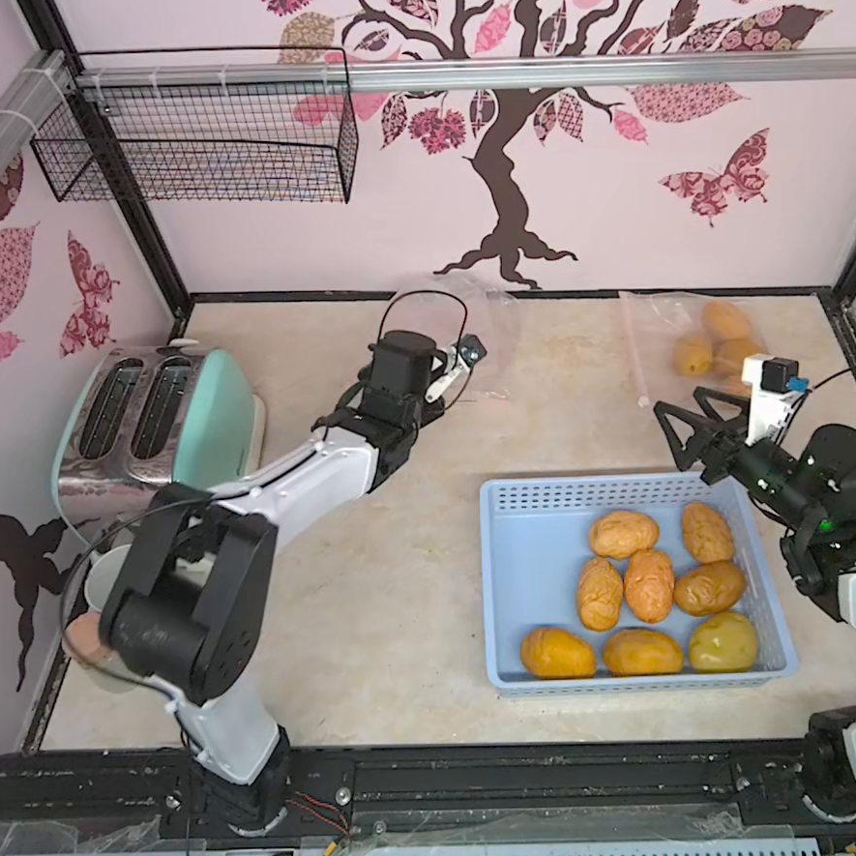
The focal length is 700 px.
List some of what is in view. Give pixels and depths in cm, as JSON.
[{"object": "yellow green potato", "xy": [726, 637], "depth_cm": 82.2}, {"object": "black wire basket", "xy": [277, 142], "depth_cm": 80.3}]
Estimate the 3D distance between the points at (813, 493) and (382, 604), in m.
0.534
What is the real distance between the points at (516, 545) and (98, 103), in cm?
81.5
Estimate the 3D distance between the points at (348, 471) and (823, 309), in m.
0.954
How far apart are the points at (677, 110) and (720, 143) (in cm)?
9.5
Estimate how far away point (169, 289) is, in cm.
121.5
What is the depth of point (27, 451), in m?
0.755
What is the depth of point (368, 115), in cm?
101.9
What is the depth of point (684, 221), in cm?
118.1
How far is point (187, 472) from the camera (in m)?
0.807
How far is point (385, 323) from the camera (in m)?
0.715
